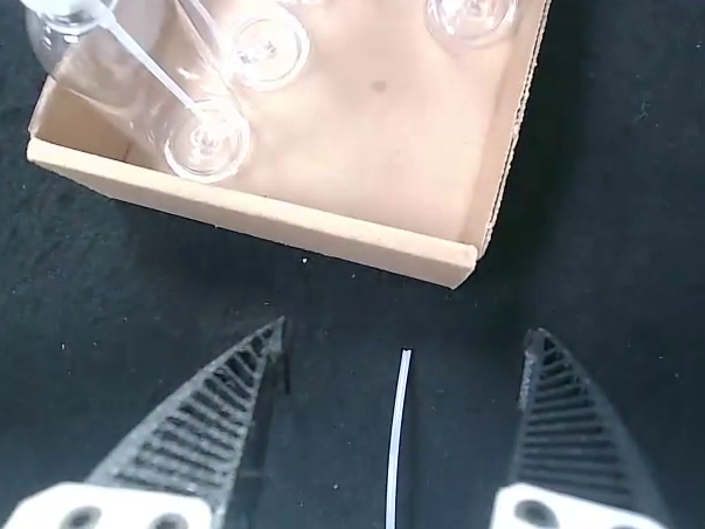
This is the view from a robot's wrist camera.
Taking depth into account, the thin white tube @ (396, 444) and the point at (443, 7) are 17.5 cm apart.
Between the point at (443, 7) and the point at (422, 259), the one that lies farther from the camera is the point at (443, 7).
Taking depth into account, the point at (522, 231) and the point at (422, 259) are 5.9 cm apart.
